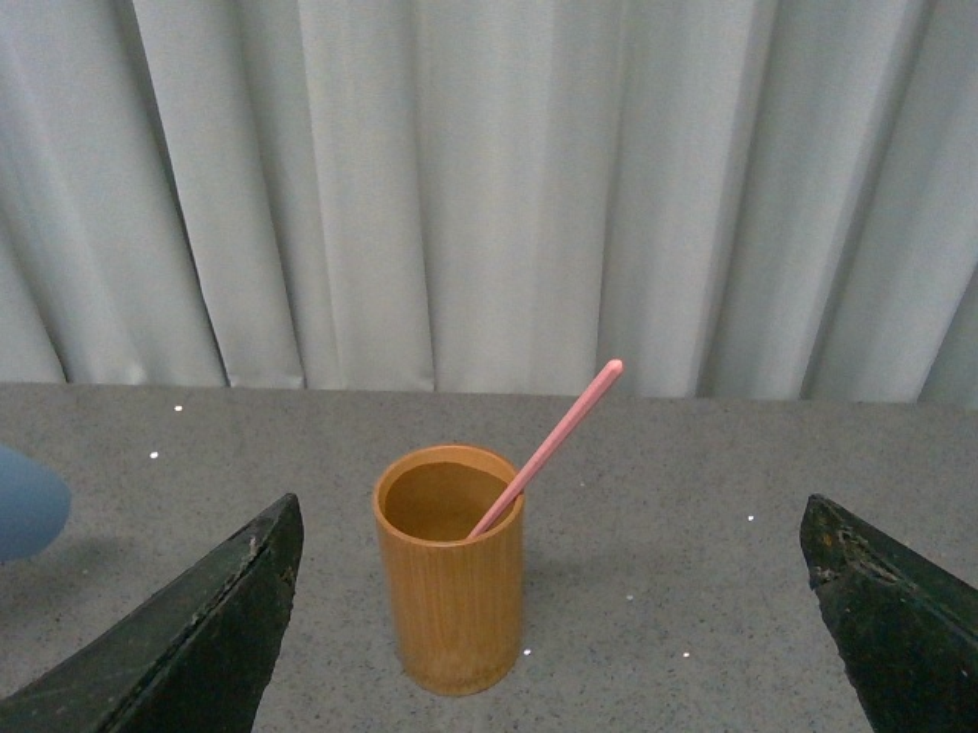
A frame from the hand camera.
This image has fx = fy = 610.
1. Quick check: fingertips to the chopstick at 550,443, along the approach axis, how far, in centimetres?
16.6 cm
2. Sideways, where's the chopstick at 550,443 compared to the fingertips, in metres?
right by 0.022 m
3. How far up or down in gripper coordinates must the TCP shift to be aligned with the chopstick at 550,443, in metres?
down by 0.110 m
